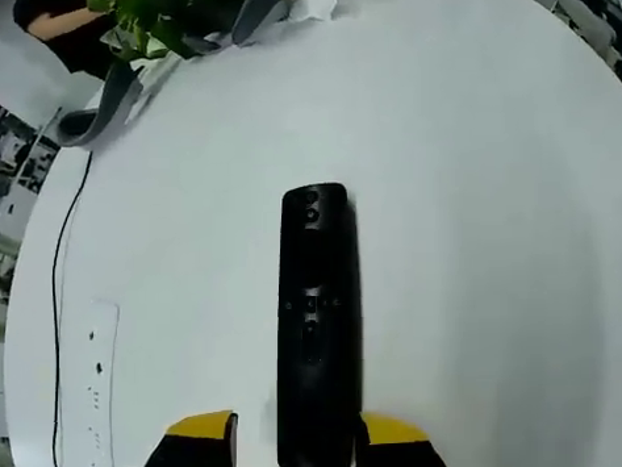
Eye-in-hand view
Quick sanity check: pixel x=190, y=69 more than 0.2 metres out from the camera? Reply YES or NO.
YES

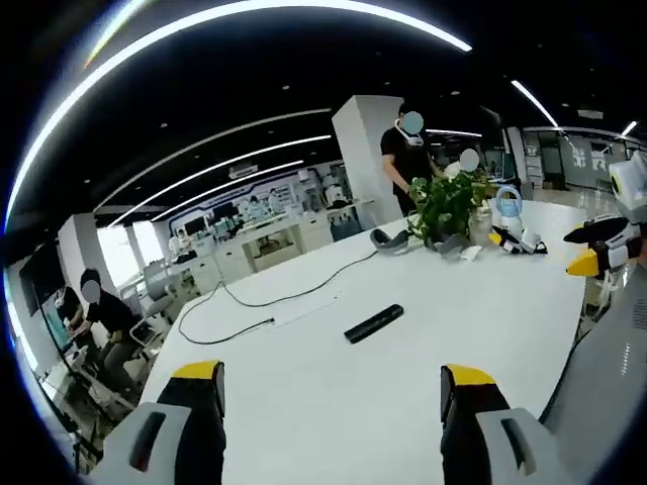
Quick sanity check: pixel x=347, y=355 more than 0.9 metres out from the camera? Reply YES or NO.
NO

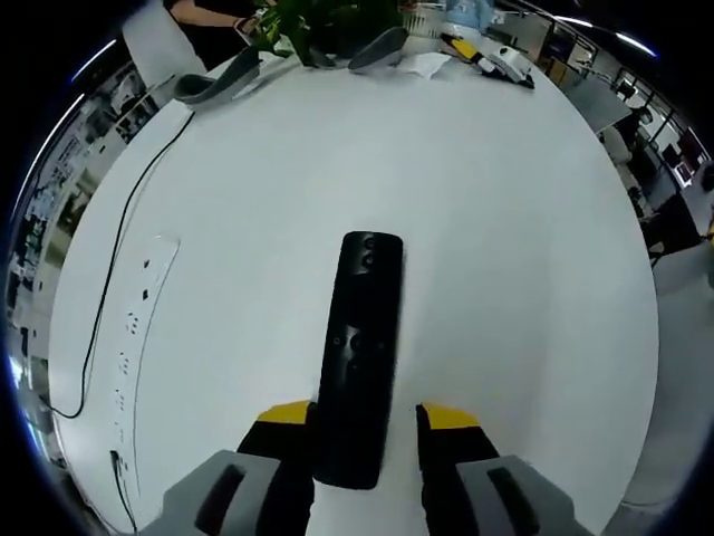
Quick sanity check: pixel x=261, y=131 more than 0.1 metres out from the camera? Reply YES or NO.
YES

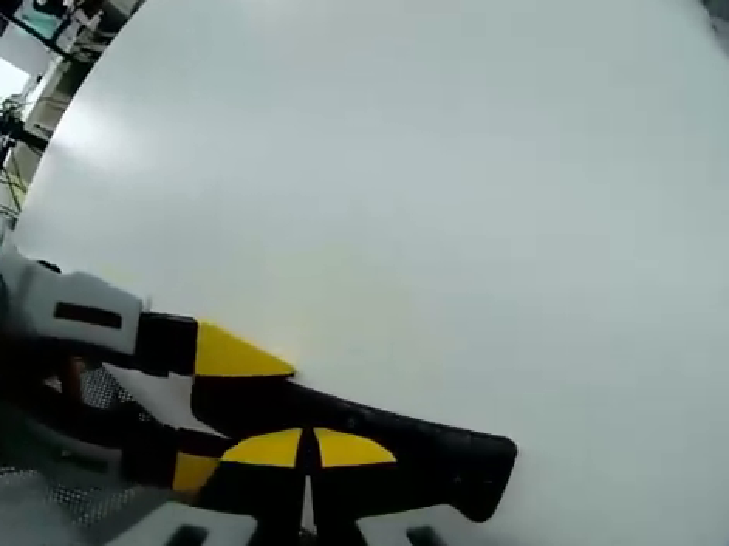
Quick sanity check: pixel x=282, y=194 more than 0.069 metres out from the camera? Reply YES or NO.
YES

